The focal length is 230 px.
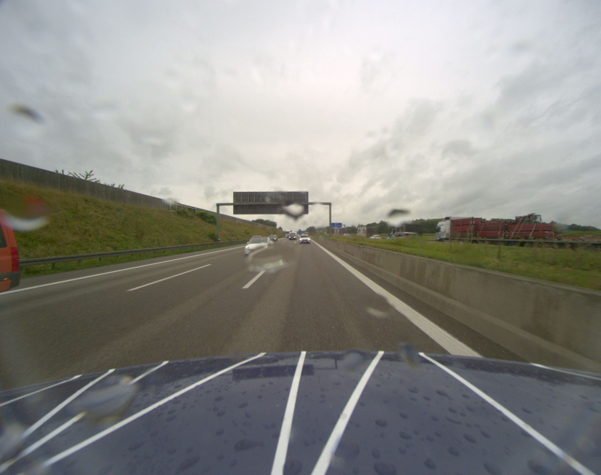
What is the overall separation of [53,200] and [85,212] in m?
2.40

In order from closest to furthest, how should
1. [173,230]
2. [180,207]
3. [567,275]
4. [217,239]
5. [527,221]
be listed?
[567,275]
[527,221]
[173,230]
[217,239]
[180,207]

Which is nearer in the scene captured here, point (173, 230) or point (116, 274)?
point (116, 274)

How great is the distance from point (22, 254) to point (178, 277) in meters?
4.49

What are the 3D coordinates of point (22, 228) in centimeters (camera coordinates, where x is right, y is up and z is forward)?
(-693, 23, 583)

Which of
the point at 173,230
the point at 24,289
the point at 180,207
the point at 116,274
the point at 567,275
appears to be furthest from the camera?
the point at 180,207

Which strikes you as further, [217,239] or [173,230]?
[217,239]

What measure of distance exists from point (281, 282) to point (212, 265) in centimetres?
701

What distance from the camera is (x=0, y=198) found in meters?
16.7

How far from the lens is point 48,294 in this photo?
7427 millimetres

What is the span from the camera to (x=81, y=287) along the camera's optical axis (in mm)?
8371

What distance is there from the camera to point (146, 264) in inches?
594

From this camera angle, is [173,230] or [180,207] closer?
[173,230]

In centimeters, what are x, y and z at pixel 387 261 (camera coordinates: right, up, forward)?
(275, -76, 724)

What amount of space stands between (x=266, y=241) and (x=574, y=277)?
698 inches

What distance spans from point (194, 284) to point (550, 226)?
22.5 meters

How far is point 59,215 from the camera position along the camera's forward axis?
19434 mm

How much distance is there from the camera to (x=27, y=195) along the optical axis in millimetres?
19376

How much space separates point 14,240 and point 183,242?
25745mm

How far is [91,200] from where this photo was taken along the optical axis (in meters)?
26.0

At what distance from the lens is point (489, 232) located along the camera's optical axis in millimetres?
20879

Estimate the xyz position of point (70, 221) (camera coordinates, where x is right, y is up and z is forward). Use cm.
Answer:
(-1963, 140, 1994)

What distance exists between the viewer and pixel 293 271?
10278 mm
